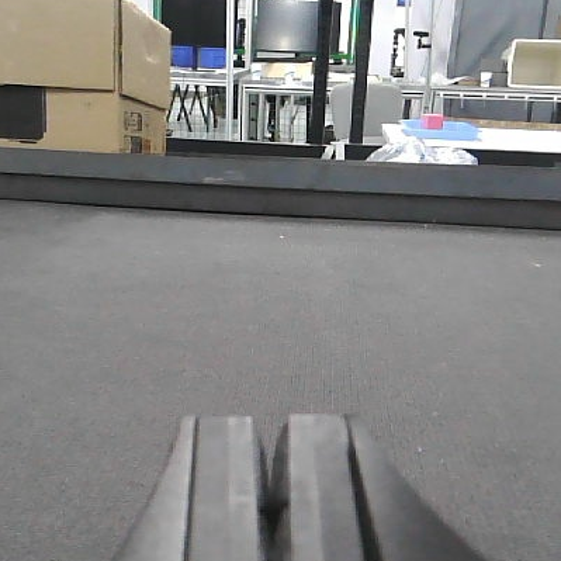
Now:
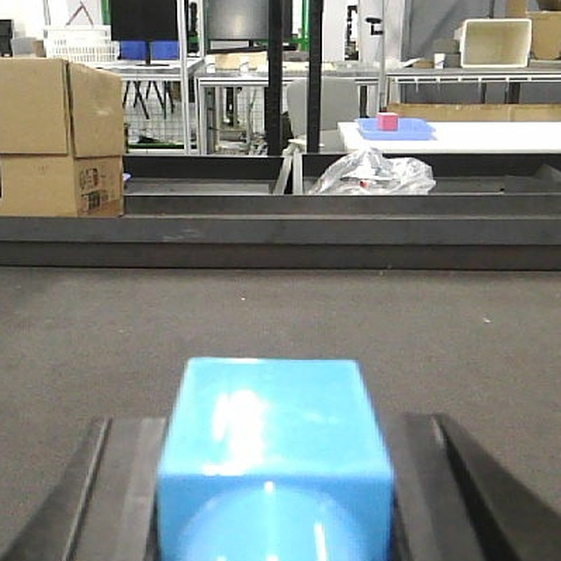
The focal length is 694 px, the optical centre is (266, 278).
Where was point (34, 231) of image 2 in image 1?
[75, 166]
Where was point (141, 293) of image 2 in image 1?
[178, 227]
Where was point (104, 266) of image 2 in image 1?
[143, 206]
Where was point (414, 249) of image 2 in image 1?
[460, 202]
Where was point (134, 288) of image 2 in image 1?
[171, 224]
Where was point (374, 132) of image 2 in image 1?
[418, 130]
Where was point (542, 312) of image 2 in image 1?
out of view
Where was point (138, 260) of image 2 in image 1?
[177, 202]
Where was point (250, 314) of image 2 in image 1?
[289, 248]
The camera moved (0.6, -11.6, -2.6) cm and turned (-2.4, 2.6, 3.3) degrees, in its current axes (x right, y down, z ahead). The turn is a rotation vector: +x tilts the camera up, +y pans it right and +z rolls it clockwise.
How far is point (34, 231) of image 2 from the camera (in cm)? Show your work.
Same point in image 1: (75, 166)
Lens distortion: small
Corrected for the turn = (75, 166) rotated by (2.4, -2.6, -3.3) degrees = (32, 147)
Shift in y = 147 - 231 = -84 px
Pixels from centre = 147 - 278 = -131 px
Depth = (focal length * move down - pixels from centre * move ahead) / shift = (694 * (-11.6) - (-131) * (-2.6)) / (-84) = (-8050.4 - 340.6) / (-84) = -8391 / (-84) = 99.9 cm
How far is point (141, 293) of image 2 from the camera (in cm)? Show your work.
Same point in image 1: (178, 227)
Lens distortion: small
Corrected for the turn = (178, 227) rotated by (2.4, -2.6, -3.3) degrees = (142, 203)
Shift in y = 203 - 293 = -90 px
Pixels from centre = 203 - 278 = -75 px
Depth = (focal length * move down - pixels from centre * move ahead) / shift = (694 * (-11.6) - (-75) * (-2.6)) / (-90) = (-8050.4 - 195) / (-90) = -8245.4 / (-90) = 91.6 cm
